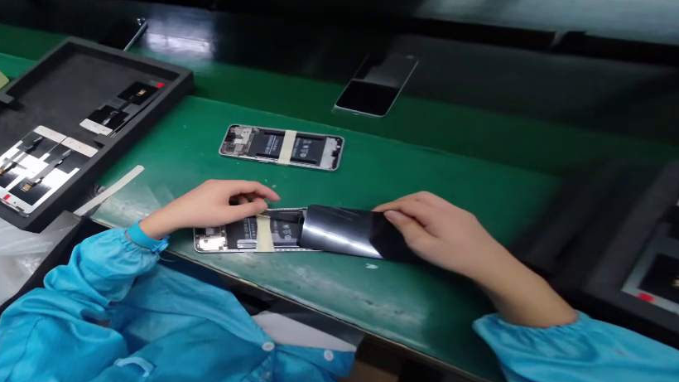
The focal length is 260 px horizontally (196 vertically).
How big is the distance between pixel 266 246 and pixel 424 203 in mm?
184

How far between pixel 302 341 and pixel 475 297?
27.3 centimetres

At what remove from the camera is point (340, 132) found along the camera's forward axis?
48.4 cm

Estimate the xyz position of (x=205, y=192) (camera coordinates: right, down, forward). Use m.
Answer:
(-0.126, -0.001, 0.270)

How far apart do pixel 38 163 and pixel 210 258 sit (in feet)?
1.087

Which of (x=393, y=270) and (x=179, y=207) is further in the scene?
(x=393, y=270)

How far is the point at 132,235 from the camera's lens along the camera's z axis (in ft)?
0.740

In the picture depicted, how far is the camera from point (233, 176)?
0.383m

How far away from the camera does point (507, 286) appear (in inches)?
14.39

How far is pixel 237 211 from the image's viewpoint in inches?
11.01

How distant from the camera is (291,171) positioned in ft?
1.368

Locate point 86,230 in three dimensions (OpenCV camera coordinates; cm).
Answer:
(-34.0, 7.4, 27.4)

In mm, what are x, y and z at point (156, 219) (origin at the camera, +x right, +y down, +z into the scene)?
(-173, 38, 237)

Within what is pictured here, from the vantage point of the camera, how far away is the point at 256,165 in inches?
15.80

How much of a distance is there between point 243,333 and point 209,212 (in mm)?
314

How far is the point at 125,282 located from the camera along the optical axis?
0.261 m

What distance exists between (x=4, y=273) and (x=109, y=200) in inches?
13.23

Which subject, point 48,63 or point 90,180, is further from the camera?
point 48,63

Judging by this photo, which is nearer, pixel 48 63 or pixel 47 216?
pixel 47 216

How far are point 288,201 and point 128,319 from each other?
0.386 meters

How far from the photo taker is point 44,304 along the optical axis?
0.154 metres
